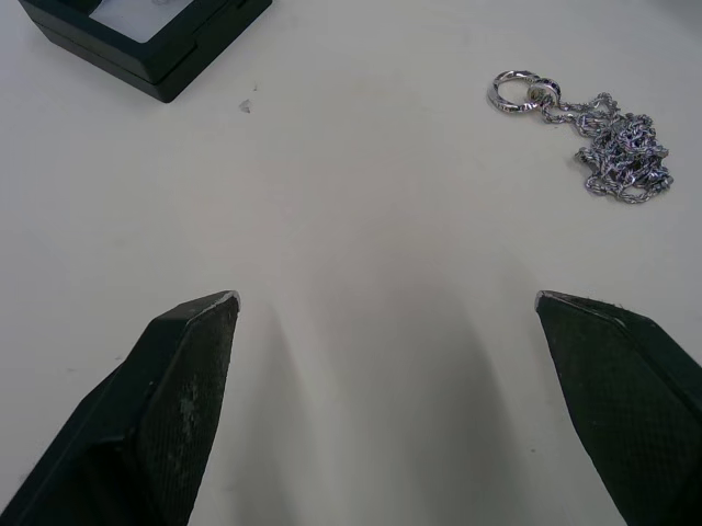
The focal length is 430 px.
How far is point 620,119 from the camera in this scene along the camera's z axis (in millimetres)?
152

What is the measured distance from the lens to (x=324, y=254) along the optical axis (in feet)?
0.45

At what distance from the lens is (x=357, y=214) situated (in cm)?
14.4

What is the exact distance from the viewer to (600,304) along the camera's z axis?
0.08 meters

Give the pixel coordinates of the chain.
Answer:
(599, 137)

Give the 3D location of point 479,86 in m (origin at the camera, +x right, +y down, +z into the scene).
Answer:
(0.049, -0.067, 0.164)

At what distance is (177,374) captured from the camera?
0.07 metres

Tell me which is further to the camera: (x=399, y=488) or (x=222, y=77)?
(x=222, y=77)

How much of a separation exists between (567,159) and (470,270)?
5.7cm

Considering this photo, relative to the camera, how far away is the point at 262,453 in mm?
115

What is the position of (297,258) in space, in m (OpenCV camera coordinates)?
(-0.017, -0.001, 0.138)

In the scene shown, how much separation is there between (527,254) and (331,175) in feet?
0.23

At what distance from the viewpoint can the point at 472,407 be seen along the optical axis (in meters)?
0.12

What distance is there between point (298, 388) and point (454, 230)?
0.07m

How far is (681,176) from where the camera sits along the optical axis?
0.14 meters

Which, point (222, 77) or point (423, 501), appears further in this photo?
point (222, 77)

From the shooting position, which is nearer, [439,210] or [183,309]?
[183,309]

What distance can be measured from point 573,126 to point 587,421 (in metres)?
0.12
